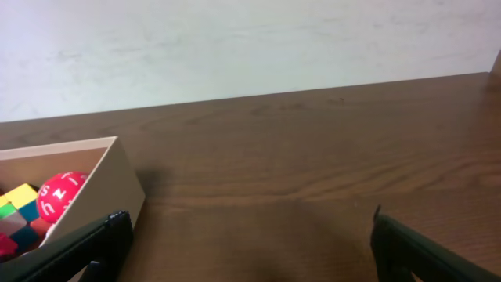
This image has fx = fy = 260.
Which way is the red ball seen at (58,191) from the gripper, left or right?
left
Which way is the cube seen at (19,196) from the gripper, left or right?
left
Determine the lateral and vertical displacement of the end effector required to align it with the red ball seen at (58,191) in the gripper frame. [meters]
left by 0.211 m / down by 0.096 m
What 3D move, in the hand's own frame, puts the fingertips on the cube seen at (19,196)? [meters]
left by 0.281 m / down by 0.120 m / forward by 0.178 m
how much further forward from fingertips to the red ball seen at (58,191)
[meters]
about 0.156 m
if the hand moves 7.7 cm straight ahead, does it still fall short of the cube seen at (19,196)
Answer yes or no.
yes
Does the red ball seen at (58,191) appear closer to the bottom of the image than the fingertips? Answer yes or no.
no
